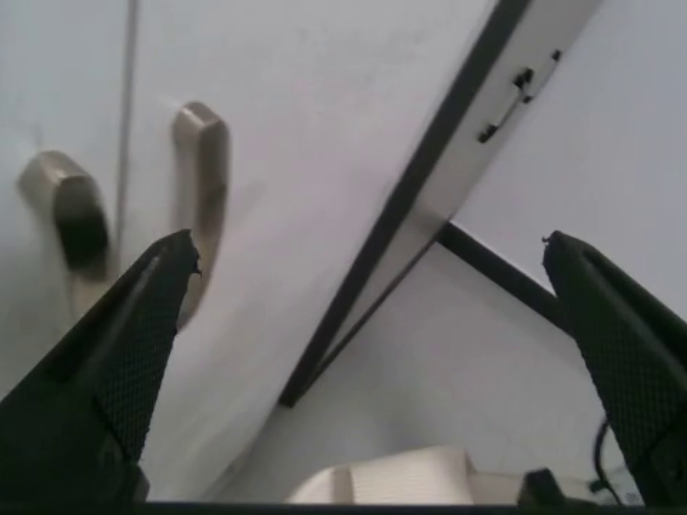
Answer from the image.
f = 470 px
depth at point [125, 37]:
14.1cm.
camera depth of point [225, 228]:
25.1cm.
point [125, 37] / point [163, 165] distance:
5.1cm.
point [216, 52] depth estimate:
18.2cm.
